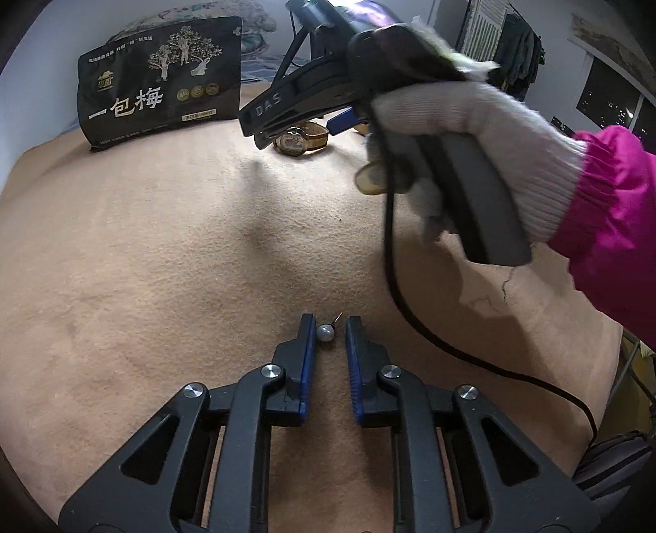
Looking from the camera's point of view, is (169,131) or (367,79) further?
(169,131)

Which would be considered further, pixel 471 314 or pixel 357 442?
pixel 471 314

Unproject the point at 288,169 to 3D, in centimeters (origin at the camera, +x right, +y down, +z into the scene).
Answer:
(-3.5, -7.8, 20.9)

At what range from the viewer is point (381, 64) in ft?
0.27

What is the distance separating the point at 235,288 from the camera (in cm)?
12.8

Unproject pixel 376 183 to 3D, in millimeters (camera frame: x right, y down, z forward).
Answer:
(28, -45, 144)

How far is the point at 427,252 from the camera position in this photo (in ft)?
0.56

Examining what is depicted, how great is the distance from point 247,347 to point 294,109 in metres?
0.13

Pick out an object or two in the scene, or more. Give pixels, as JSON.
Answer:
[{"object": "sleeve", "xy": [614, 221]}, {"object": "thin black cable", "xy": [410, 311]}]

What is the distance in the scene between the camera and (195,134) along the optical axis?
24.0cm

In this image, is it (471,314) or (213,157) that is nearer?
(471,314)

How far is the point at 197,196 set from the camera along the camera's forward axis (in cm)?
16.9

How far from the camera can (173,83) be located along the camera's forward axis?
0.21m

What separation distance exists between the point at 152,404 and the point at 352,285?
0.406 ft

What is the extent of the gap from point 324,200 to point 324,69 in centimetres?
10.2

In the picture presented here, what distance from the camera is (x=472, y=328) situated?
0.444 ft

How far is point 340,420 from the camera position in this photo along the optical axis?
0.10m
